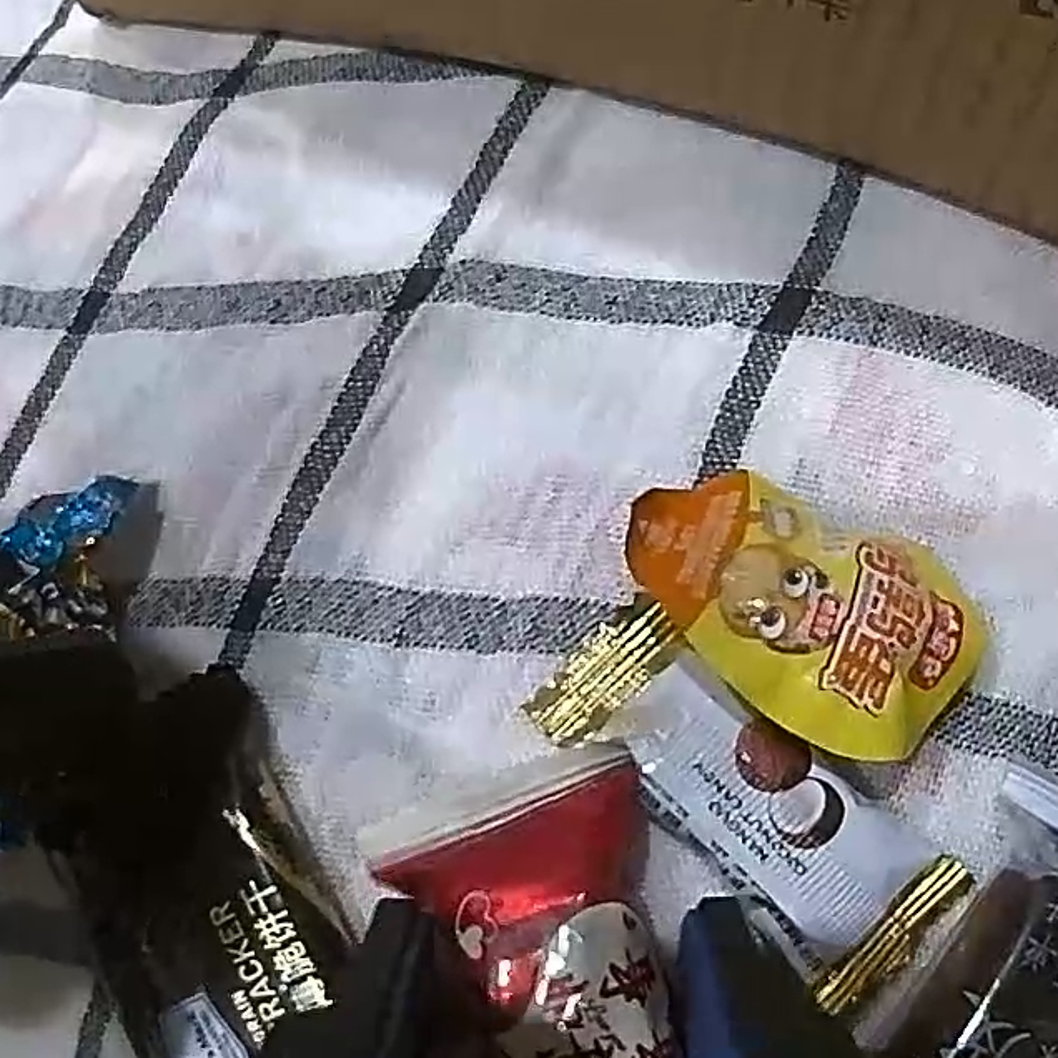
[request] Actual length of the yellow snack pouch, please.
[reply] The longest visible dimension of the yellow snack pouch is 4.6 centimetres.
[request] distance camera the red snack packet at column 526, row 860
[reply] The range from the camera to the red snack packet at column 526, row 860 is 11.7 centimetres.
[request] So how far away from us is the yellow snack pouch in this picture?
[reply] The yellow snack pouch has a depth from the camera of 11.6 centimetres.
